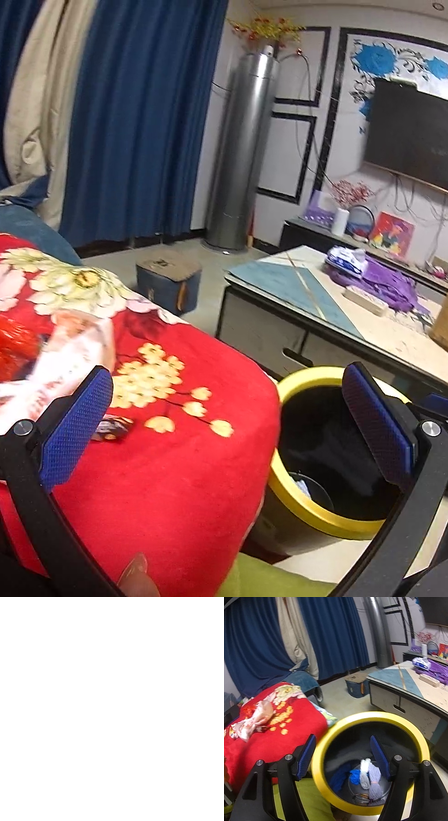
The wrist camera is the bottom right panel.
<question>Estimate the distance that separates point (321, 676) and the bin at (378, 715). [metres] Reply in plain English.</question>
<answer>The real-world distance between point (321, 676) and the bin at (378, 715) is approximately 1.805 m.</answer>
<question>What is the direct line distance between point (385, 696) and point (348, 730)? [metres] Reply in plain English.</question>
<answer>The segment joining point (385, 696) and point (348, 730) has a length of 0.517 m.</answer>
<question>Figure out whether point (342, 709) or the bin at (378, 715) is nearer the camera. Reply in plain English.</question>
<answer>Comparing the bin at (378, 715) with point (342, 709), the nearer to the camera is the bin at (378, 715).</answer>
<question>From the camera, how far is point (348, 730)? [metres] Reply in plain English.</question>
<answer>The estimated depth of point (348, 730) from the camera is 0.311 m.</answer>
